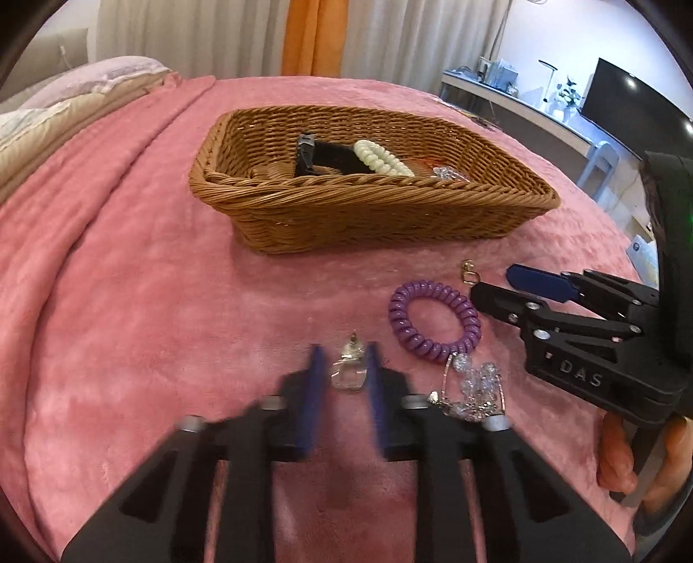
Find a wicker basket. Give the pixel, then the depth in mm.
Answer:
(372, 190), 115 mm

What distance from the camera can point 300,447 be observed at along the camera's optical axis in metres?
0.063

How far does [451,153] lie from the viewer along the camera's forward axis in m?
0.285

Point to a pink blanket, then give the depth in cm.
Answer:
(151,303), 12.2 cm

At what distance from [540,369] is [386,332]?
0.080m

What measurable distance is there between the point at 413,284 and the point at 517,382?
0.283ft

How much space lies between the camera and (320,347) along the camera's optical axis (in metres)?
0.123

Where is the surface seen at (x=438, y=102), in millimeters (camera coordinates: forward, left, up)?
(894, -397, 791)

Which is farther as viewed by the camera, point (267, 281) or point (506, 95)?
point (506, 95)

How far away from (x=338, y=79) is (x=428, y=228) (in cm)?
117.6

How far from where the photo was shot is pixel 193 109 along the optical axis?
42.6cm

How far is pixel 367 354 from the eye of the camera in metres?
0.121

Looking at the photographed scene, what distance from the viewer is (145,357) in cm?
10.2

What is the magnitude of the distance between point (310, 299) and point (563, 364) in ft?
0.423

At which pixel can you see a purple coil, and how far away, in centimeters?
(400, 320), 13.4 centimeters

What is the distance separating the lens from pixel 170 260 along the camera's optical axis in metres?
0.144

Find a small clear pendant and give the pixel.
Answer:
(346, 374)

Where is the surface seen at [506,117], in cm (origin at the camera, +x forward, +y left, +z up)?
(146.0, -122.6, 129.6)

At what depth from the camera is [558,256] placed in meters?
0.220

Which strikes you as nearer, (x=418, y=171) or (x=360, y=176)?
(x=360, y=176)

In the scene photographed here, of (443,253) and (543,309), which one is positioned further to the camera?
(443,253)
